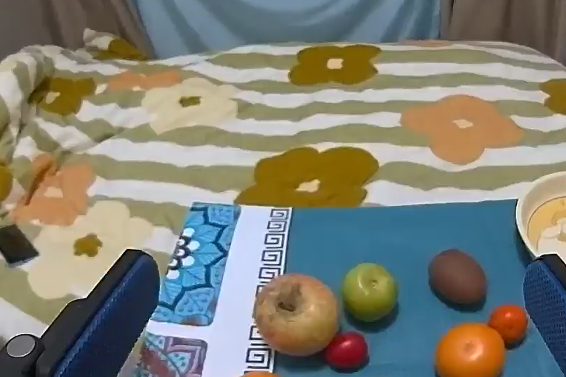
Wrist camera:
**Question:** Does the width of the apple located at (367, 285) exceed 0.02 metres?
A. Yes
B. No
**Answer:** A.

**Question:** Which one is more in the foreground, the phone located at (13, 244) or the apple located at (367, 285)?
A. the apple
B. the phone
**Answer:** A.

